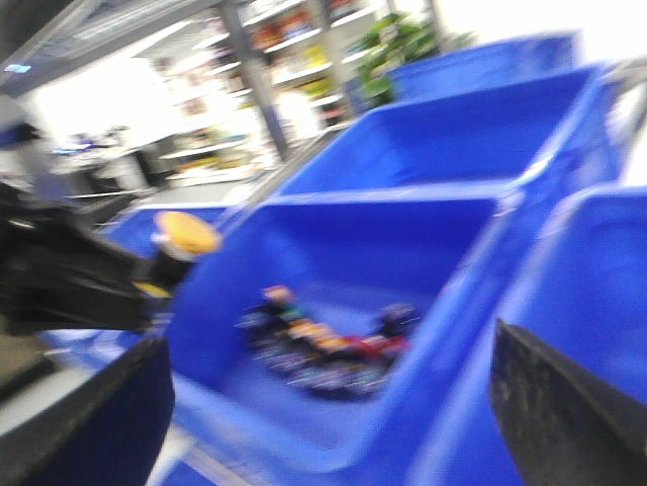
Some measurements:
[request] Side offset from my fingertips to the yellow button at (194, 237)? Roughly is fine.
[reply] 8 centimeters to the left
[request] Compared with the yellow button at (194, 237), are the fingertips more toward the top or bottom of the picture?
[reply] bottom
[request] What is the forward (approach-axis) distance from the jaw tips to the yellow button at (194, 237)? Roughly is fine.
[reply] about 19 centimeters
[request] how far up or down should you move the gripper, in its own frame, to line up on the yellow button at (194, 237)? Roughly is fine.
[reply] 4 centimeters down
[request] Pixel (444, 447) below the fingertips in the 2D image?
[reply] yes
